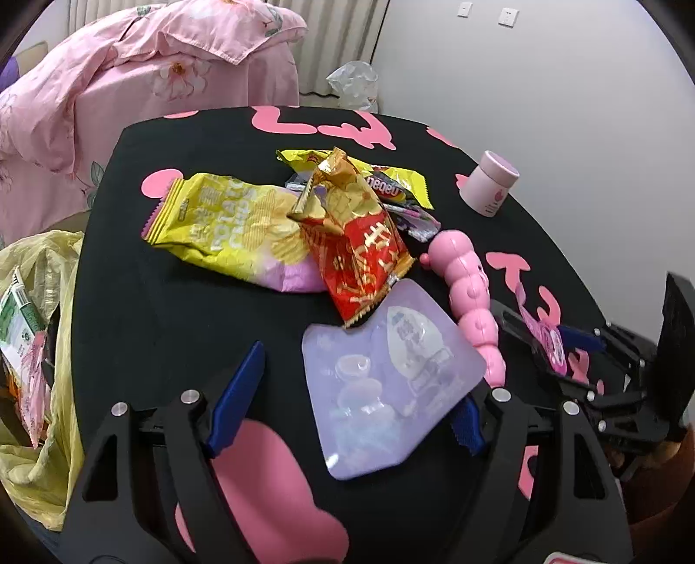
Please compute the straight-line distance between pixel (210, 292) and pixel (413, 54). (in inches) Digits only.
66.2
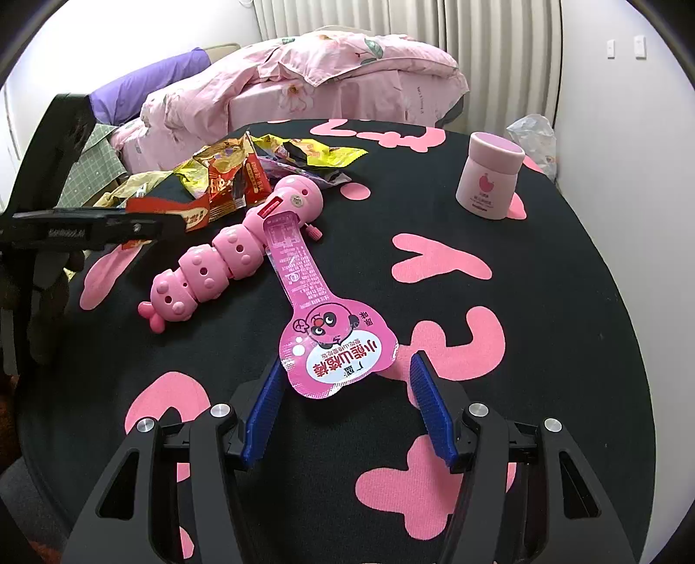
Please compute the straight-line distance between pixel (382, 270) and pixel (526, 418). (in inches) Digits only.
4.8
